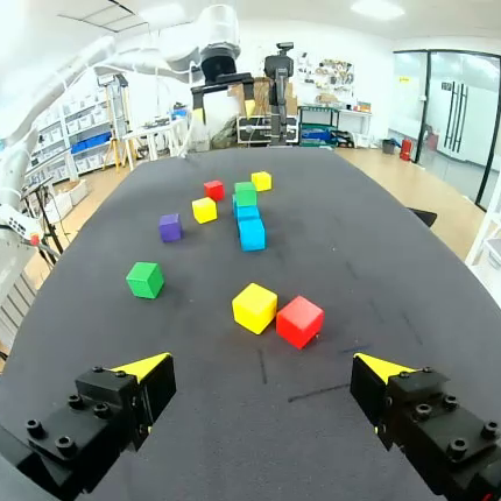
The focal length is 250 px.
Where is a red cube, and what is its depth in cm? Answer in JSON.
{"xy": [300, 319], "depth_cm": 20.3}
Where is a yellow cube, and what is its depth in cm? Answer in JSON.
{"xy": [255, 305], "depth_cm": 21.5}
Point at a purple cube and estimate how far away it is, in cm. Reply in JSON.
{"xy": [169, 224], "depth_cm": 32.8}
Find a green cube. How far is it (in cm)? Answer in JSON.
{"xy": [143, 279], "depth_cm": 24.0}
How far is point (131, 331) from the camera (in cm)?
22.3
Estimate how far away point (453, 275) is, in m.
0.29
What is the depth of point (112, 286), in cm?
27.3
